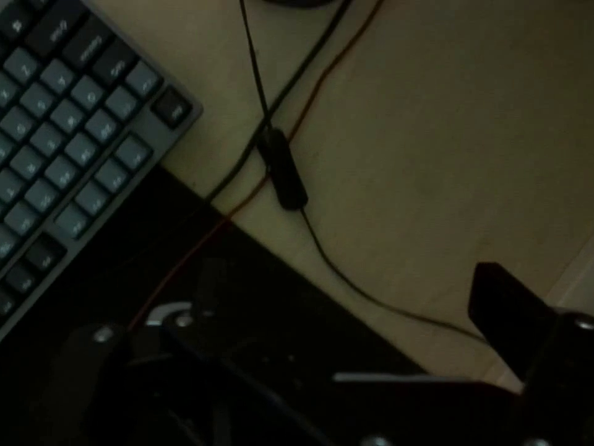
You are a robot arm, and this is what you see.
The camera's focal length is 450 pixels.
So how far is pixel (585, 87) from the inline switch at pixel (281, 171)?
(a) 1.027 metres
(b) 0.651 metres
(c) 0.412 metres
(d) 0.261 metres
Answer: (d)
Which would the camera see as farther away: pixel (552, 226) or the inline switch at pixel (281, 171)?
(a) the inline switch at pixel (281, 171)
(b) pixel (552, 226)
Answer: (b)
From this vantage point, how far off is pixel (28, 233)?
(a) 0.193 metres
(b) 0.275 metres
(c) 0.391 metres
(d) 0.557 metres
Answer: (b)
camera to pixel (13, 147) longer than camera to pixel (585, 87)?
(a) No
(b) Yes
Answer: (a)
depth check: pixel (215, 27) vs pixel (223, 344), which is farther
(a) pixel (215, 27)
(b) pixel (223, 344)
Answer: (a)
depth of pixel (422, 225)
(a) 0.377 metres
(b) 0.652 metres
(c) 1.126 metres
Answer: (a)
Quick check: how far is pixel (422, 225) from pixel (28, 233)?
(a) 0.921 metres
(b) 0.516 metres
(c) 0.289 metres
Answer: (c)
